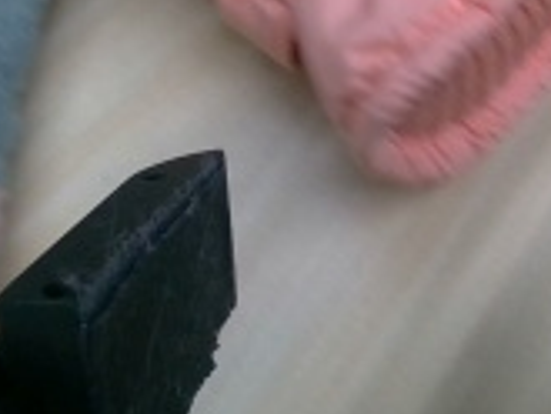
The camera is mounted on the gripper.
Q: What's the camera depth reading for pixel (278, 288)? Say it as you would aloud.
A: sixteen centimetres
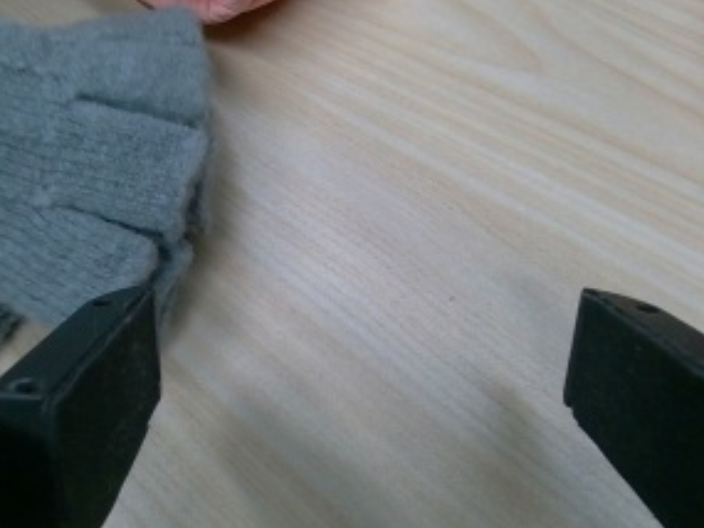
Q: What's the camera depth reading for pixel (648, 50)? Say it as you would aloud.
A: seventeen centimetres
